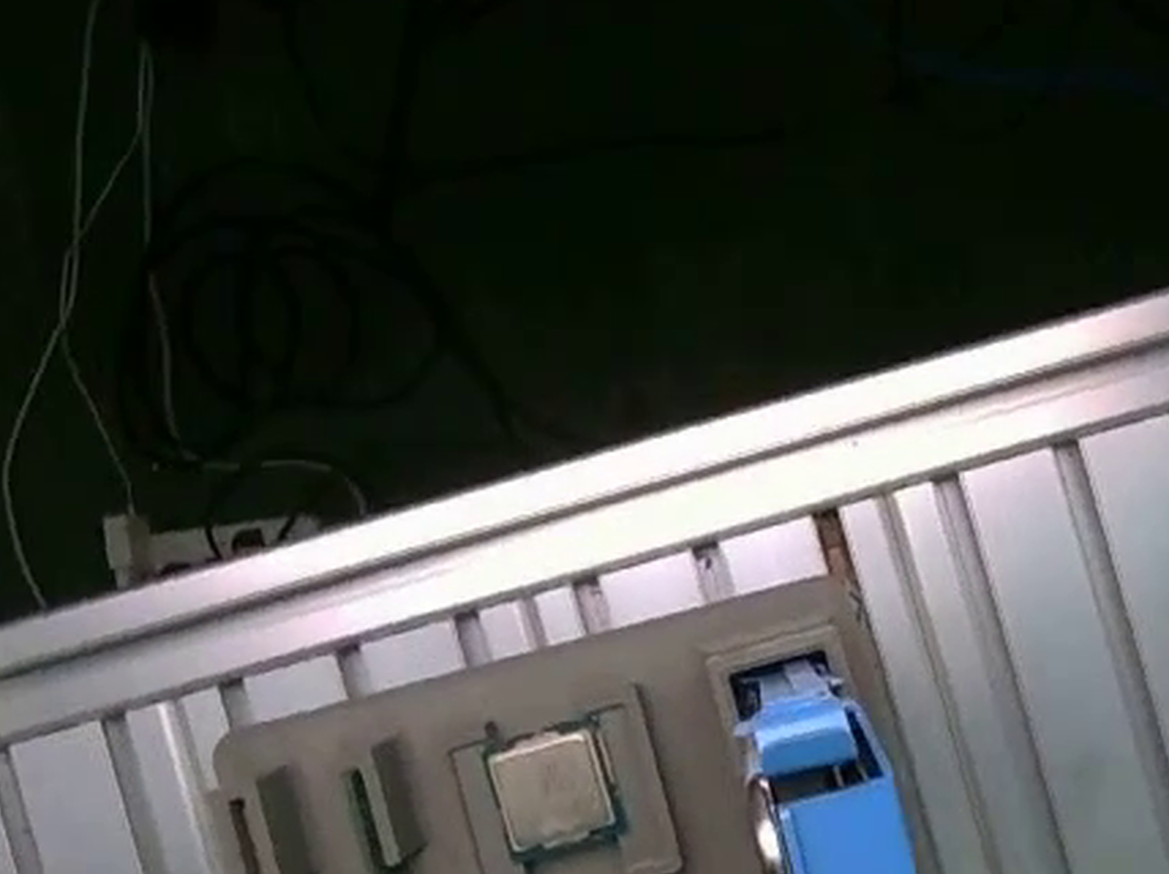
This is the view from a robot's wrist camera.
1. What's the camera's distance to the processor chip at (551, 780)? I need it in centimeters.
32.5
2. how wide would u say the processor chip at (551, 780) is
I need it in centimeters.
3.3
